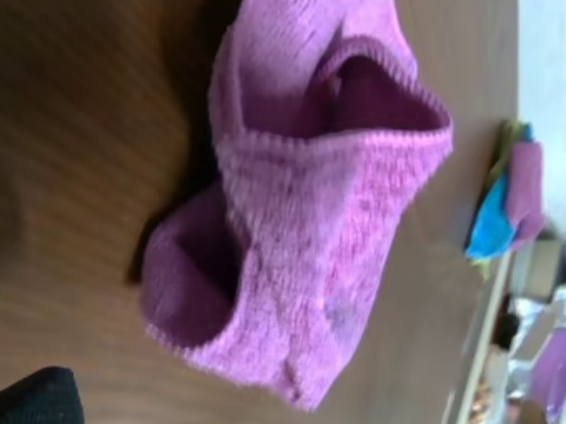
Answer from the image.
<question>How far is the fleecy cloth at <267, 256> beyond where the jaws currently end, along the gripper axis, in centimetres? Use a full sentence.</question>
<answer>Looking down the gripper's axis, the fingertips are behind the fleecy cloth at <267, 256> by 4.7 cm.</answer>
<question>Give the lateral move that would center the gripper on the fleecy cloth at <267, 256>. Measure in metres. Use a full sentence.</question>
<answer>To be in line with the fleecy cloth at <267, 256>, the fingertips should slide 0.012 m to the left.</answer>
